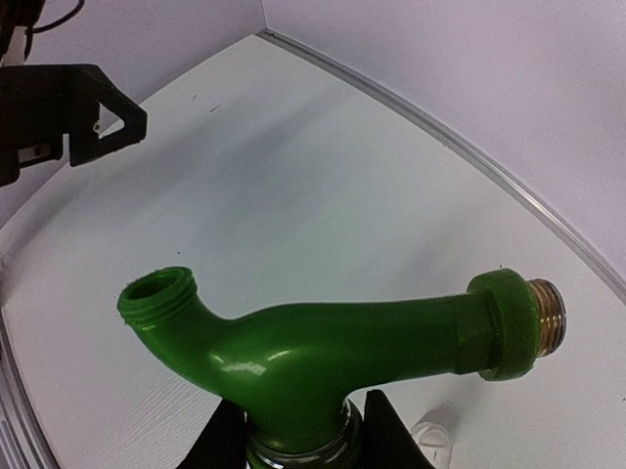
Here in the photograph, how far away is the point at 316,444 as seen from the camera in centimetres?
6.8

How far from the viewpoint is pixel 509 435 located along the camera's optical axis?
0.272 meters

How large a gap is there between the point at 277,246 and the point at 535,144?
36.8cm

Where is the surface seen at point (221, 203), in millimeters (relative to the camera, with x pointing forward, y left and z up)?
(440, 113, 42)

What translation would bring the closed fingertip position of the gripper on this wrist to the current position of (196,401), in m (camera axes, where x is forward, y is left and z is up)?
(0.235, 0.123, -0.132)

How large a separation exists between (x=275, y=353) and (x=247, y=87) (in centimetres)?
56.6

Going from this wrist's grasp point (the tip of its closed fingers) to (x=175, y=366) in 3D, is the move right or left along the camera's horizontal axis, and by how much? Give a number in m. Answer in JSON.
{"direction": "left", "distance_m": 0.031}

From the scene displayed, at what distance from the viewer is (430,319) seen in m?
0.066

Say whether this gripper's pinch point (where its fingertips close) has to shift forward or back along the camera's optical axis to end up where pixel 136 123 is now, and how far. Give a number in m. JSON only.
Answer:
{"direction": "forward", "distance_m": 0.062}

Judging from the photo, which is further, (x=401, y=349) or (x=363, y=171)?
(x=363, y=171)

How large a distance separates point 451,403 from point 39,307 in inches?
22.56

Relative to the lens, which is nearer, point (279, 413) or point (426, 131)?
point (279, 413)

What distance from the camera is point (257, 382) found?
63mm

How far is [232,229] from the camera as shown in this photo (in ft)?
1.380

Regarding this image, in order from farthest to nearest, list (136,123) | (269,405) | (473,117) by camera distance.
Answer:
1. (473,117)
2. (136,123)
3. (269,405)

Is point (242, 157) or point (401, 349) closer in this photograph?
point (401, 349)

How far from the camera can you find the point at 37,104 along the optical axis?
0.503ft

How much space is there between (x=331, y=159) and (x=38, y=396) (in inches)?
21.41

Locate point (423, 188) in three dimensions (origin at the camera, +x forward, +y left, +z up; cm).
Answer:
(41.8, -15.2, 6.1)

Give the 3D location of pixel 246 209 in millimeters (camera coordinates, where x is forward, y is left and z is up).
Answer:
(432, 76, 33)

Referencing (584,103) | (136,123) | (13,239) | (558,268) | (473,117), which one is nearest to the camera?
(136,123)

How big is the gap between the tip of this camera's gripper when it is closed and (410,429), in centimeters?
26.8

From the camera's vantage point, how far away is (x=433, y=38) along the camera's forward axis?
38.7cm

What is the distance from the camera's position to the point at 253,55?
0.592 m

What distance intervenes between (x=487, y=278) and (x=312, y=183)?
37.9 cm

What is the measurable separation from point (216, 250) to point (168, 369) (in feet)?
0.516

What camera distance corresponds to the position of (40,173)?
50.9 cm
